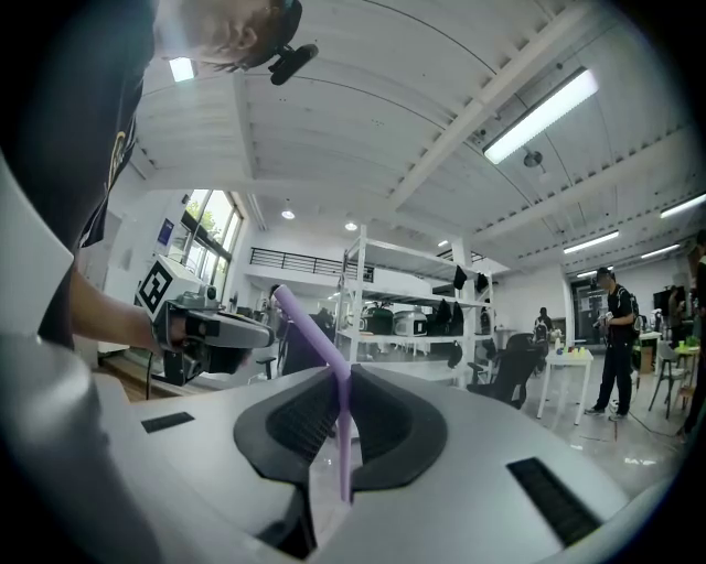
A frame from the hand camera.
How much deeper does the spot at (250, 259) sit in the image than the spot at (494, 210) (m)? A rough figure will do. Just about 4.5m.
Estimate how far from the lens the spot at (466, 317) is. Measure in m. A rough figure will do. 2.3m.
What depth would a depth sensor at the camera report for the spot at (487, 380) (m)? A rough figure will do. It's about 1.7m away.
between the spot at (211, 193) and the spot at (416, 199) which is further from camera The spot at (211, 193) sits farther back.
